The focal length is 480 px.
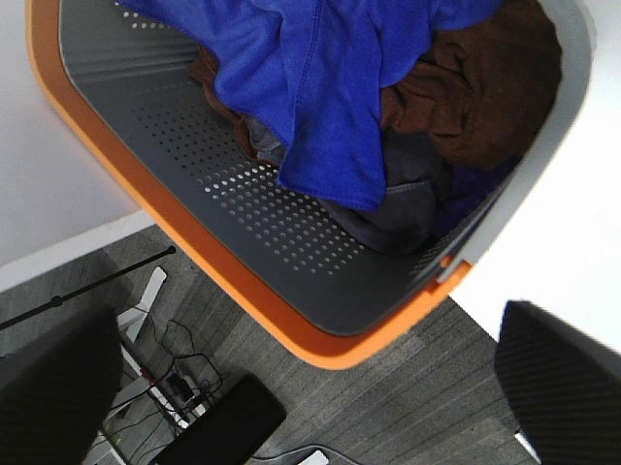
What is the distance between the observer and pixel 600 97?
34.4cm

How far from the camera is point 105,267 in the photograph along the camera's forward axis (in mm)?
2183

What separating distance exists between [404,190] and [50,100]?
0.961ft

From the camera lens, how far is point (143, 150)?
39.7 cm

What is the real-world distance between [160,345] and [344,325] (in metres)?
1.970

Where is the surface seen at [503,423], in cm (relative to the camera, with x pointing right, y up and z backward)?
(48.7, -53.4, -121.3)

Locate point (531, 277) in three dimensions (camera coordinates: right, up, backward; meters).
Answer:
(0.192, -0.057, -0.416)

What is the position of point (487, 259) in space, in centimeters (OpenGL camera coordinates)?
(16.1, -4.3, -43.3)

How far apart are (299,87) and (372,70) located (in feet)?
0.210

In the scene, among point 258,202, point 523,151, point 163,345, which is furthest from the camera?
point 163,345

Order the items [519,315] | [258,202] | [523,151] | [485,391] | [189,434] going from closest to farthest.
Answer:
[519,315], [523,151], [258,202], [485,391], [189,434]

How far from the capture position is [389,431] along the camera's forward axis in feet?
4.798

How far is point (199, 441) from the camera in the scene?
4.877 ft

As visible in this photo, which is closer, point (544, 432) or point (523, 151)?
point (544, 432)

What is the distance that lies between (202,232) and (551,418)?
0.972ft

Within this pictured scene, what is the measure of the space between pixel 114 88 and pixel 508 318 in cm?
40.7

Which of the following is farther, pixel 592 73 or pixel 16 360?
pixel 592 73

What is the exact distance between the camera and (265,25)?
14.83 inches

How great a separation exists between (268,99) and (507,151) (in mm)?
199

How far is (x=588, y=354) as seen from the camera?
0.091 m

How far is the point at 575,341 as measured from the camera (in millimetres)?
95

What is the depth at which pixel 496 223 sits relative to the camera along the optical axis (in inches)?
8.64
